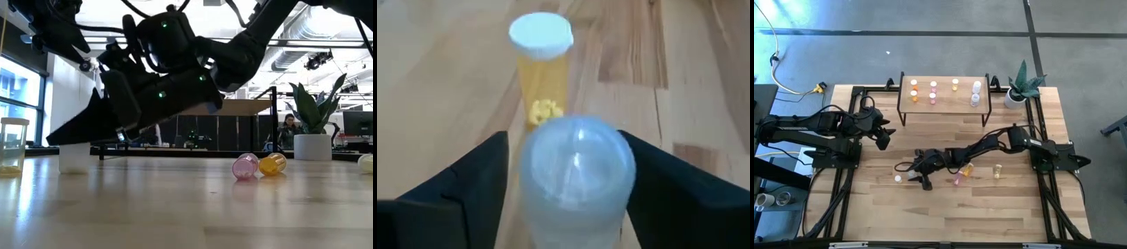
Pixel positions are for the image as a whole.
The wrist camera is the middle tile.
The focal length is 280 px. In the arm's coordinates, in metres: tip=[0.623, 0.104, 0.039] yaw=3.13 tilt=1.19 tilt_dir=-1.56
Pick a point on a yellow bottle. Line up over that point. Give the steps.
Yellow bottle: pixel (541, 67)
Spot straight below the gripper: (564, 187)
Error right in the image ≈ -0.008 m
Error up in the image ≈ 0.027 m
Image right, in the arm's axes = (cos(yaw), sin(yaw)) = (cos(3.13), sin(3.13)) = (-1.000, 0.012)
Image up, in the arm's axes = (-sin(yaw), cos(yaw)) = (-0.012, -1.000)
Move = error right * image right + error up * image up = -0.008 * (-1.000, 0.012) + 0.027 * (-0.012, -1.000) = (0.008, -0.027) m
Goal = tip + move = (0.623, 0.104) + (0.008, -0.027) = (0.631, 0.077) m
Length of the move = sqrt(0.008^2 + (-0.027)^2) = 0.028 m
Lined up before moving (within 0.02 m)? 0.028 >= 0.02, so no
